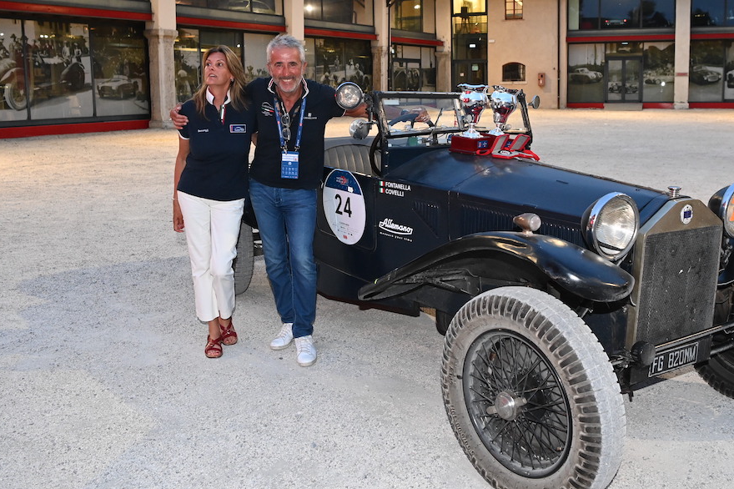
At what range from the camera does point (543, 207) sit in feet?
11.0

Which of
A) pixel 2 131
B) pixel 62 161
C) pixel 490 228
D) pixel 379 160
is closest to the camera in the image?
pixel 490 228

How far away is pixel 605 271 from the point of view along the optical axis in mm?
2714

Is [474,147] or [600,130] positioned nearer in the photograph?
[474,147]

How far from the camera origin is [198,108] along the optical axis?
4074mm

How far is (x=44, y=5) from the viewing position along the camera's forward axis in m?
19.0

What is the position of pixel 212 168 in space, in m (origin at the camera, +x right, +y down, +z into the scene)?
(-0.82, -0.41, 4.09)

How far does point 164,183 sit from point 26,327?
20.4ft

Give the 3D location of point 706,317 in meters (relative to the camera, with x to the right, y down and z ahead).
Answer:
(1.46, 0.32, 3.15)

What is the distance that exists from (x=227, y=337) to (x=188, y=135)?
1209 mm

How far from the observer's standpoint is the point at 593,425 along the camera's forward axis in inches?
99.5

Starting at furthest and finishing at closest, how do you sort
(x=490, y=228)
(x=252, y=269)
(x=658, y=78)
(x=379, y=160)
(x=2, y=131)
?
1. (x=658, y=78)
2. (x=2, y=131)
3. (x=252, y=269)
4. (x=379, y=160)
5. (x=490, y=228)

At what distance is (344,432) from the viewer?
342 cm

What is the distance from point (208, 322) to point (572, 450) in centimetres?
249

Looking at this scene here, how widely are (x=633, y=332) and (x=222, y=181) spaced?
89.7 inches

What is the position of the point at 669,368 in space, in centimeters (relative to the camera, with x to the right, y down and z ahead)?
(122, 50, 297)

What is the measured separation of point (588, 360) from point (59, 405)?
102 inches

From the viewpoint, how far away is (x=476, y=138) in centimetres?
402

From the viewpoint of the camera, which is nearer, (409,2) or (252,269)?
(252,269)

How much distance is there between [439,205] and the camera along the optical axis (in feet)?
12.5

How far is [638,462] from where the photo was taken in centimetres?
309

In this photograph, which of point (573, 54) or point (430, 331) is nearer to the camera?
point (430, 331)

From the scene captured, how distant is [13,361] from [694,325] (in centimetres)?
358
